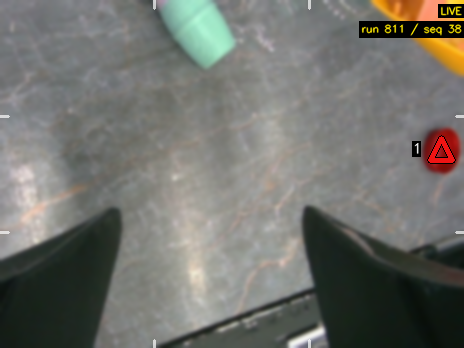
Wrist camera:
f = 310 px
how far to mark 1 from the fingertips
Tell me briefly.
From the end effector fingertips to mark 1 it is 0.444 m.
